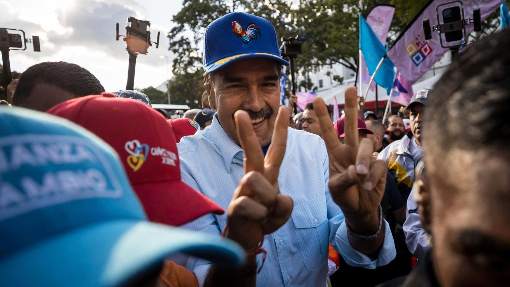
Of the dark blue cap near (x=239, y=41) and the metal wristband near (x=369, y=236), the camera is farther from the dark blue cap.
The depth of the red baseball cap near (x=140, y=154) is 80.1 cm.
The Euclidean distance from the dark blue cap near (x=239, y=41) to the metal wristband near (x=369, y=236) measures 47.5 cm.
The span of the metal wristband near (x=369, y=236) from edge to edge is 5.7 cm.
